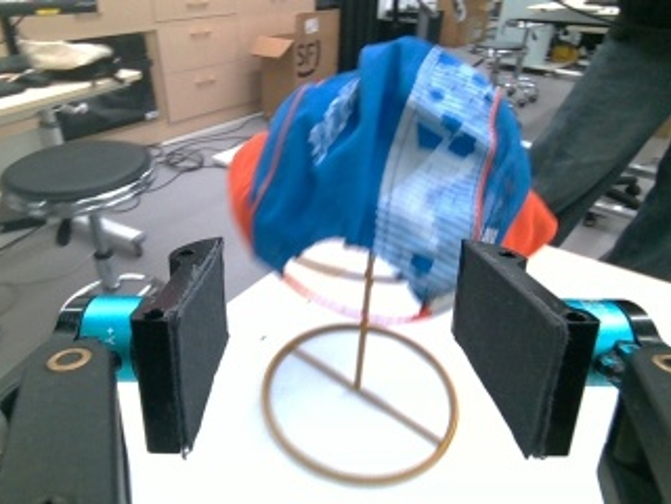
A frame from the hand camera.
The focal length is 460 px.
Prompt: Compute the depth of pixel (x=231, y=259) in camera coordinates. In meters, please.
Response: 1.63 metres

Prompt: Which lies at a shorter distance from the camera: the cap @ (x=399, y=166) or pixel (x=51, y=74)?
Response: the cap @ (x=399, y=166)

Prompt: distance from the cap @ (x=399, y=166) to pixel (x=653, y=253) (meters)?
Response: 1.27 metres

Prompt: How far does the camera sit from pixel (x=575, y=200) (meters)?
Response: 1.21 metres

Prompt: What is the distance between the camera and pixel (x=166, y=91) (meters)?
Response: 2.55 metres

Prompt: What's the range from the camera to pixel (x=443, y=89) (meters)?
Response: 0.22 metres

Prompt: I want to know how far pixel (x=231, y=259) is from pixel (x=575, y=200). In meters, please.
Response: 1.09 metres

